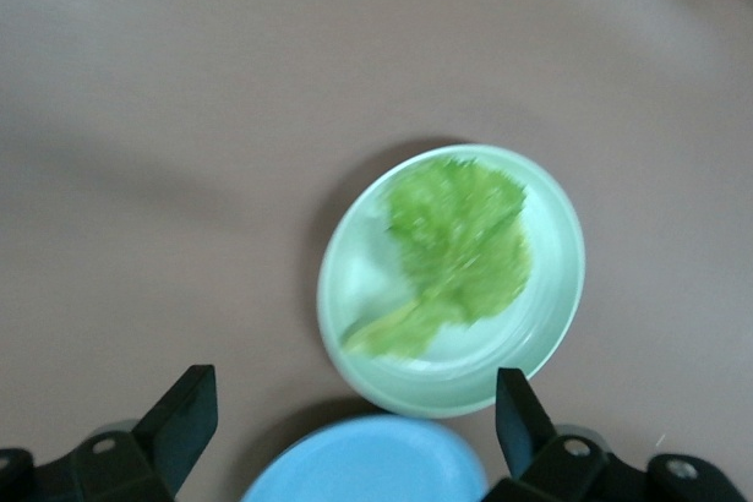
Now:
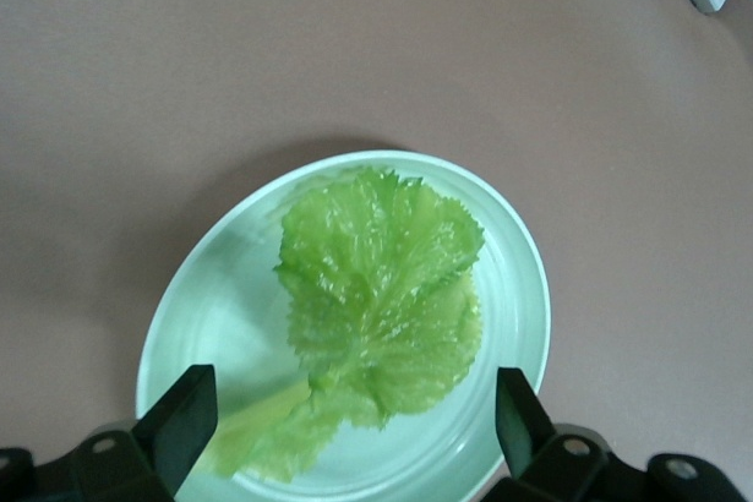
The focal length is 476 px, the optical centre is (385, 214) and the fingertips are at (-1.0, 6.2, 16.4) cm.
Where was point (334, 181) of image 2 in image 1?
[416, 171]
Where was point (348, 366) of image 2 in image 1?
[440, 287]
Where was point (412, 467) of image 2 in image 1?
[495, 352]
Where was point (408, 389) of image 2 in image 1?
[484, 300]
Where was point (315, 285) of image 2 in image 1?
[412, 238]
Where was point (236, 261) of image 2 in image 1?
[362, 229]
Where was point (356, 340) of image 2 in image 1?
[444, 270]
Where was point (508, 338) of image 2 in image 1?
[554, 261]
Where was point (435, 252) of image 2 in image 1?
[488, 208]
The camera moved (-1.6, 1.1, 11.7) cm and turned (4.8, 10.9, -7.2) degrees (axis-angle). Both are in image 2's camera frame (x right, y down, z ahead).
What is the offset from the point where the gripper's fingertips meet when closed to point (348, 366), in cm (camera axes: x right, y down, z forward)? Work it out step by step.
Match in image 1: (440, 287)
Lens distortion: small
Without the rotation = (440, 287) rotated by (-4.8, -10.9, 7.2) degrees = (337, 329)
Parallax in y = 329 - 366 = -37 px
Pixels from centre = 329 - 214 = 115 px
Depth = (focal length · move down - pixels from centre · move ahead) / parallax = (476 · 1.1 - 115 · 11.7) / (-37) = (523.6 - 1345.5) / (-37) = -821.9 / (-37) = 22.2 cm
Right of the camera = (x - centre x) · depth / focal length = (348 - 385) · 22.2 / 476 = -1.7 cm
Down from the camera = (y - centre y) · depth / focal length = (366 - 214) · 22.2 / 476 = 7.1 cm
Offset = (right, down, depth) - fingertips = (-1.7, 7.1, 22.2) - (-1.0, 6.2, 16.4) = (-0.7, 0.9, 5.8) cm
Is that point where the fingertips would close? no
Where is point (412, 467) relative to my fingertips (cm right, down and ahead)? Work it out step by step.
Match in image 1: (495, 352)
Lens distortion: small
Without the rotation = (495, 352) rotated by (-4.8, -10.9, 7.2) degrees = (384, 400)
Parallax in y = 400 - 467 = -67 px
Pixels from centre = 400 - 214 = 186 px
Depth = (focal length · move down - pixels from centre · move ahead) / parallax = (476 · 1.1 - 186 · 11.7) / (-67) = (523.6 - 2176.2) / (-67) = -1652.6 / (-67) = 24.7 cm
Right of the camera = (x - centre x) · depth / focal length = (412 - 385) · 24.7 / 476 = 1.4 cm
Down from the camera = (y - centre y) · depth / focal length = (467 - 214) · 24.7 / 476 = 13.1 cm
Offset = (right, down, depth) - fingertips = (1.4, 13.1, 24.7) - (-1.0, 6.2, 16.4) = (2.4, 6.9, 8.3) cm
Is that point where the fingertips would close? no
